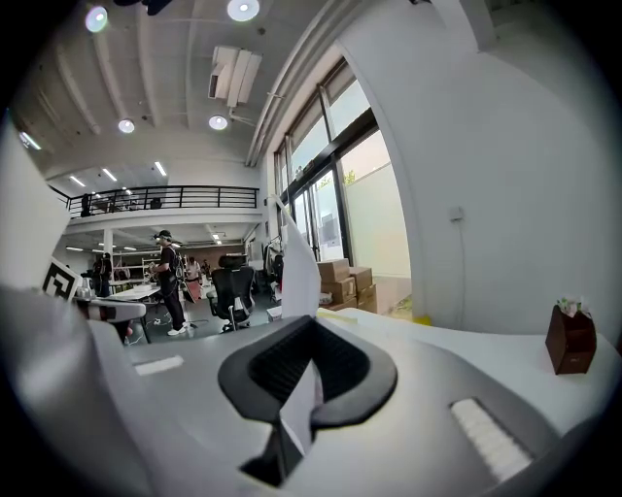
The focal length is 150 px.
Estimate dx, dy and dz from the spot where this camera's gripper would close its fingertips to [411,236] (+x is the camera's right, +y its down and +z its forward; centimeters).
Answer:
(74.0, -12.3, 87.4)

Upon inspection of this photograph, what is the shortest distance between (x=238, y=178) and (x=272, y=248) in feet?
11.269

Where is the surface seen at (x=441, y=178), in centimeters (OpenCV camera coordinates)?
(87.1, -46.1, 75.7)

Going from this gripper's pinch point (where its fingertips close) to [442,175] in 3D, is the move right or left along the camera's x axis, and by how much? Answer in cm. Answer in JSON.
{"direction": "right", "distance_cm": 88.4}

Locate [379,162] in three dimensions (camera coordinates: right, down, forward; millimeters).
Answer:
(756, -957, 1472)

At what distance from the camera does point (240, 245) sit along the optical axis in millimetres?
6952

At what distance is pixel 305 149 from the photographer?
9.285ft

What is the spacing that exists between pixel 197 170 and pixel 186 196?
0.984 m

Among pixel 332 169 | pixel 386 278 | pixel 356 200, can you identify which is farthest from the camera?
pixel 332 169

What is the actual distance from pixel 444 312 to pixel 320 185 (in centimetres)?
243.5

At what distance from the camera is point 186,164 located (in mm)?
3588

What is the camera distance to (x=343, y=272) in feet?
4.119

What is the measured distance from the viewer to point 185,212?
3.577 m

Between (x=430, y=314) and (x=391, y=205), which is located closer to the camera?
(x=430, y=314)

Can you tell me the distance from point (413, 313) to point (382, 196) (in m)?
1.201

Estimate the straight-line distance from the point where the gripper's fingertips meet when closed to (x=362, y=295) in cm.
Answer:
134.1

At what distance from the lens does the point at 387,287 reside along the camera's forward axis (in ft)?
4.948

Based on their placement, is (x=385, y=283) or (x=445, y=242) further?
(x=385, y=283)

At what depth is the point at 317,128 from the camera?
2.422 metres

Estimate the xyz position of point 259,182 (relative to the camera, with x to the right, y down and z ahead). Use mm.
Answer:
(-1956, -2289, 4932)

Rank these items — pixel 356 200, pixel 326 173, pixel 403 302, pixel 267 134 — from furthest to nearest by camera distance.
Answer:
pixel 267 134 → pixel 326 173 → pixel 356 200 → pixel 403 302

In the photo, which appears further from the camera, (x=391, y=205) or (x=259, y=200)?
(x=259, y=200)

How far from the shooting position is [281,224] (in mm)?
4263

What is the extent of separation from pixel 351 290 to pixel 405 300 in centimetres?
65.1

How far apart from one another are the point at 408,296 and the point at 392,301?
0.694ft

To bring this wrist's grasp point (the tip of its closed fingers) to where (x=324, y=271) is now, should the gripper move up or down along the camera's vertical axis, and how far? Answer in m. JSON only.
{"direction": "down", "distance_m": 0.163}

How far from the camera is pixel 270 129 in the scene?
351.1cm
